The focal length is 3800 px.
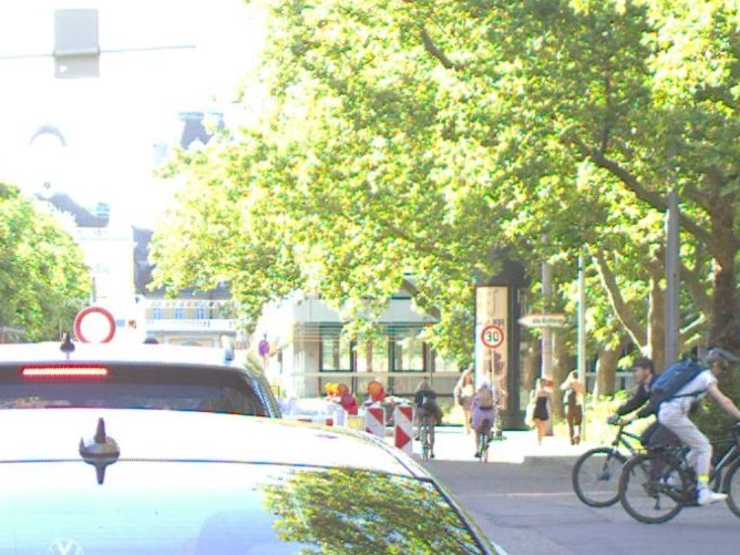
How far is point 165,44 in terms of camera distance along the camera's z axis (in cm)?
4786

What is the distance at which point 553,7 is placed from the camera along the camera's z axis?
65975 millimetres

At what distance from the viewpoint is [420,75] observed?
73.7m

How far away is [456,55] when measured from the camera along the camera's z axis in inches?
2876

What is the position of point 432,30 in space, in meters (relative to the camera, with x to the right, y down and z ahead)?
(1.17, -4.64, 72.23)

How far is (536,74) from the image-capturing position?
6826 cm

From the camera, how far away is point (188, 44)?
4789 cm

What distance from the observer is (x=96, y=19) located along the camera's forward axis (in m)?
48.1

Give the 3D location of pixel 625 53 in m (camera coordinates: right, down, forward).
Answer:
(4.43, -3.85, 66.21)

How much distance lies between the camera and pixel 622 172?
70662mm

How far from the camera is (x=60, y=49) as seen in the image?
4781cm
